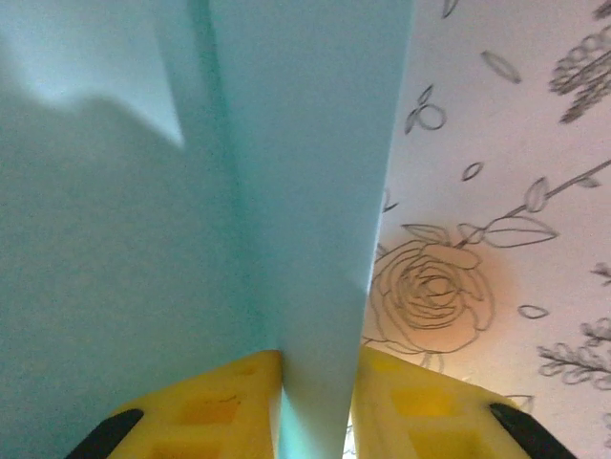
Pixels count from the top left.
<question>Compute the norm of the vector from the surface at x=497, y=374 to the surface at x=224, y=324. Measure in m.</question>
<answer>0.065 m</answer>
<question>What is the depth value of the surface at x=224, y=324, in m?</question>
<answer>0.098 m</answer>
<question>Range to the surface at x=77, y=301, in m?</question>
<answer>0.083 m</answer>
<question>The surface at x=497, y=374 is how far from the camera, in m?</question>
<answer>0.078 m</answer>
